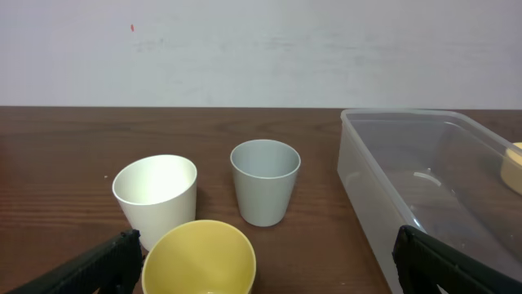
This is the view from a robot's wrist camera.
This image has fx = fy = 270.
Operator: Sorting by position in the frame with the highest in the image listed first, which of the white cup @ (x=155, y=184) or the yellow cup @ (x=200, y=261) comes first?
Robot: the white cup
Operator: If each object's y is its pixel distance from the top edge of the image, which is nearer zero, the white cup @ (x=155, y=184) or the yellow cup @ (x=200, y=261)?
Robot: the white cup
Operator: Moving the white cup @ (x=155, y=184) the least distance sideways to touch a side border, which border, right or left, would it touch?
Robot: left
